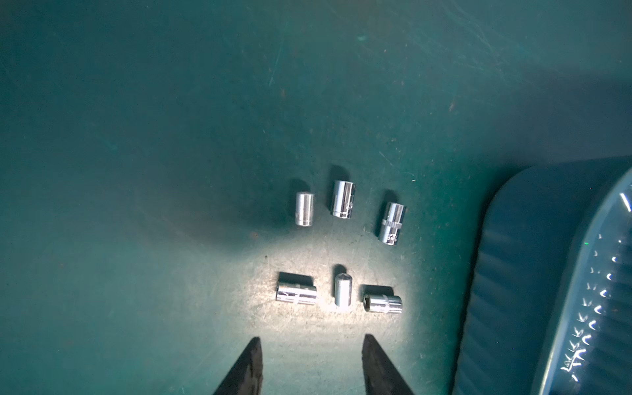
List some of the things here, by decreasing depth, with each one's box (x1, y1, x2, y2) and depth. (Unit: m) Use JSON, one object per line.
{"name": "silver metal cylinder", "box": [363, 294, 402, 313], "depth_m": 0.152}
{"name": "silver metal cylinder", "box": [334, 273, 352, 308], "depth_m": 0.145}
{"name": "silver metal cylinder", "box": [379, 202, 406, 246], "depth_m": 0.141}
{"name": "silver metal cylinder", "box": [276, 282, 317, 305], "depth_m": 0.140}
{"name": "silver metal cylinder", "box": [331, 180, 355, 219], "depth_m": 0.131}
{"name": "silver metal cylinder", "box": [295, 192, 314, 226], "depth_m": 0.130}

